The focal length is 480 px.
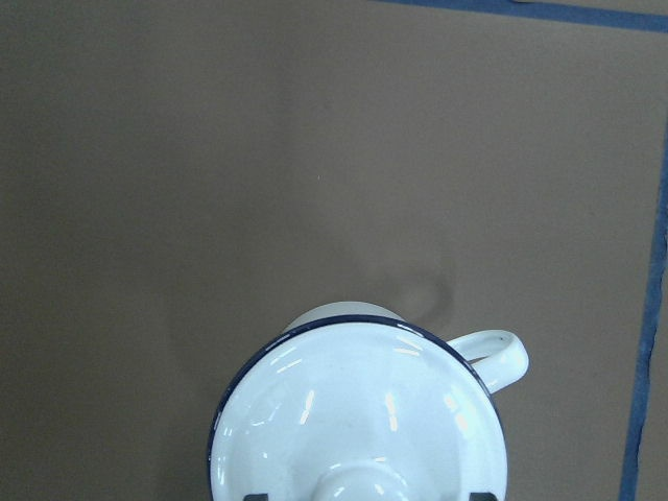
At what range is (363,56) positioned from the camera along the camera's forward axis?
10.76 inches

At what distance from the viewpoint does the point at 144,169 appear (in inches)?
10.86

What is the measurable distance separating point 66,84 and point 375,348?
9.36 inches

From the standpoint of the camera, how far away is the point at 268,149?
0.275m

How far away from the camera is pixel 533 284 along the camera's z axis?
0.904ft

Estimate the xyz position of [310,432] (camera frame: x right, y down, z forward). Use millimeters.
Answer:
(-8, 60, 162)

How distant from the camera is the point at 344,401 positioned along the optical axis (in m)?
0.161

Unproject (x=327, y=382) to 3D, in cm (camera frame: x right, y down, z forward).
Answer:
(-0.2, 4.4, 16.3)

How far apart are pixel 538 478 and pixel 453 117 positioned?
212 mm

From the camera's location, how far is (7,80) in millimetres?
275

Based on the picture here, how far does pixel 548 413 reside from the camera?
0.277 metres

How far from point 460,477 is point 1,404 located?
10.36 inches

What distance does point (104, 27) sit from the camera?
0.900 ft

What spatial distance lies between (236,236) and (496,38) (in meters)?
0.185

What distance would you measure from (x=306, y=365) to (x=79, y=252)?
0.592 ft

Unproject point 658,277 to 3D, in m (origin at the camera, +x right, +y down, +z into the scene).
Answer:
(0.184, 0.014, 0.275)

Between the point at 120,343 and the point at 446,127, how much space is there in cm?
22.3

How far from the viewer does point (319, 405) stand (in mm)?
162
